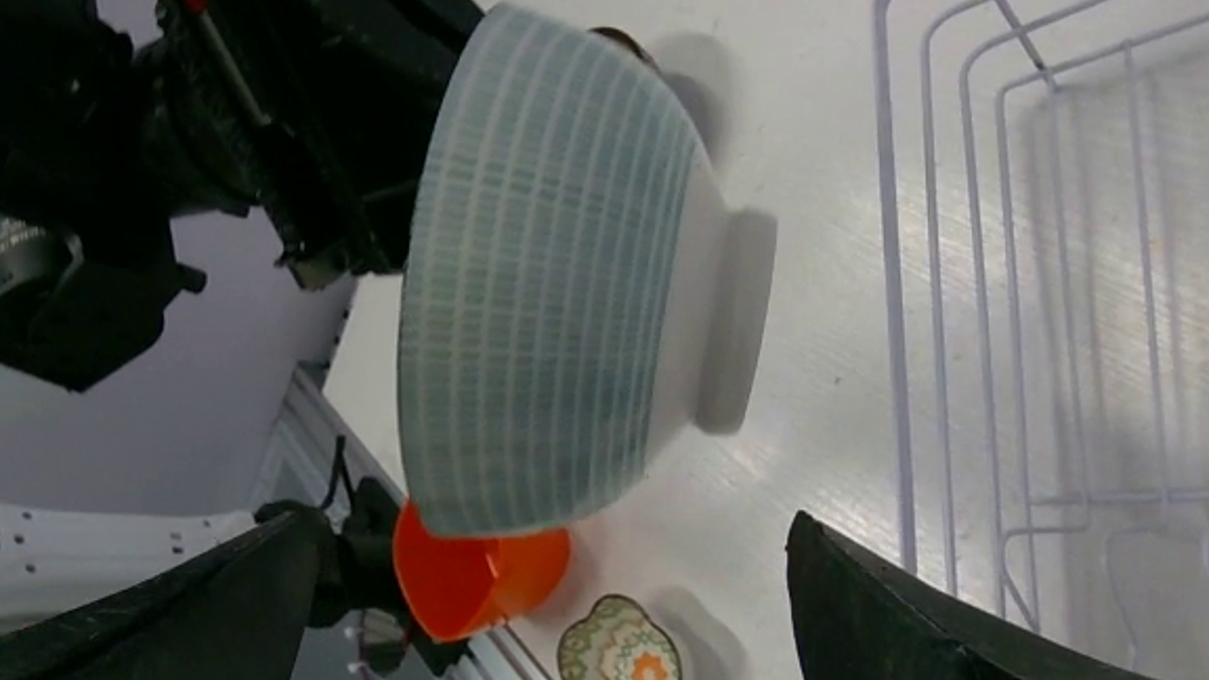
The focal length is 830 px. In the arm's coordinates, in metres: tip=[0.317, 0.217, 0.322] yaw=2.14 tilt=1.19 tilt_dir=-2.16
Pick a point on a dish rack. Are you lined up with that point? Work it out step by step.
Dish rack: pixel (1056, 95)
Where the gripper would land if lowered vertically: (1065, 545)
Gap right in the picture: about 0.013 m
Gap up in the picture: about 0.206 m
Picture right, in the arm's axes = (cos(yaw), sin(yaw)) = (cos(2.14), sin(2.14)) = (-0.539, 0.842)
Picture up, in the arm's axes = (-sin(yaw), cos(yaw)) = (-0.842, -0.539)
Move = gap right * picture right + gap up * picture up = 0.013 * (-0.539, 0.842) + 0.206 * (-0.842, -0.539) = (-0.180, -0.100) m
Target = tip + move = (0.317, 0.217) + (-0.180, -0.100) = (0.137, 0.117) m
Length of the move = sqrt((-0.180)^2 + (-0.100)^2) = 0.206 m
Lined up (within 0.02 m)? 0.206 >= 0.02, so no
